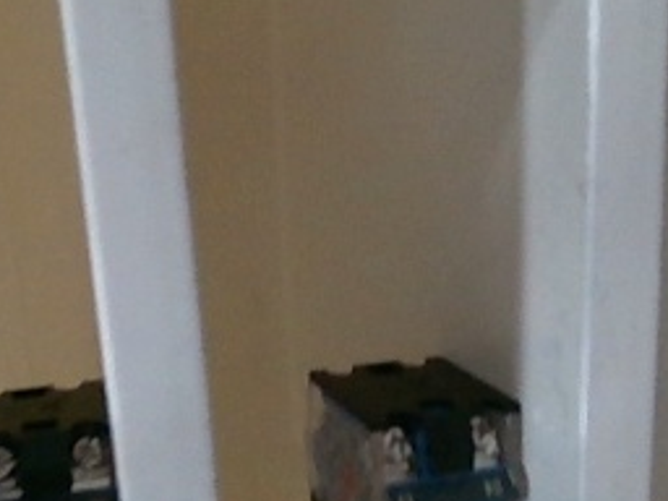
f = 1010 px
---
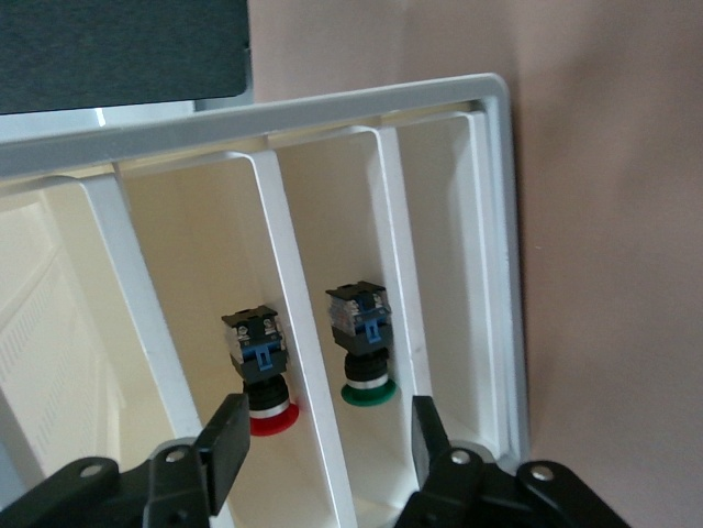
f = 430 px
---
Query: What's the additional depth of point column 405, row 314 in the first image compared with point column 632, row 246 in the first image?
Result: 2.8 inches
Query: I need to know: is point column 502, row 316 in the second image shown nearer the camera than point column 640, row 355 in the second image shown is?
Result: no
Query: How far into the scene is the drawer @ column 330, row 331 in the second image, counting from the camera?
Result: 12.1 inches
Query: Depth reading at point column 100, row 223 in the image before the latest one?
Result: 4.5 inches
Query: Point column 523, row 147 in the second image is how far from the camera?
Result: 10.3 inches
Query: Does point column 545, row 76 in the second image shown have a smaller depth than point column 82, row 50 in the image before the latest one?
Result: no
